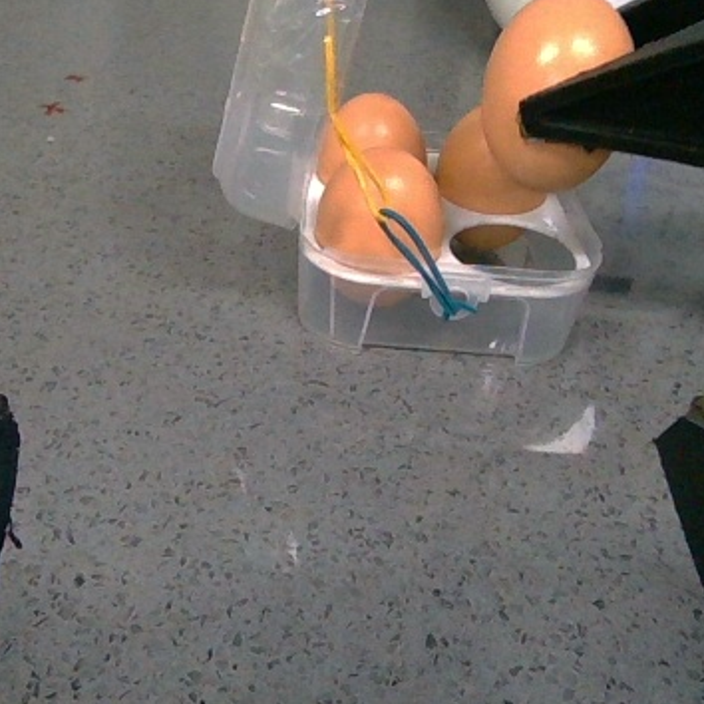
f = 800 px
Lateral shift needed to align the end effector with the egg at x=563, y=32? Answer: Right: 7.1 cm
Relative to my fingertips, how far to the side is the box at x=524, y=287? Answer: Right: 7.0 cm
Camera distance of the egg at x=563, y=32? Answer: 21.5 cm
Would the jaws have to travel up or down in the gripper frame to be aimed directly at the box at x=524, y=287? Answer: Down
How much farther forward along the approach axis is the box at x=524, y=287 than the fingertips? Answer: 13.1 cm
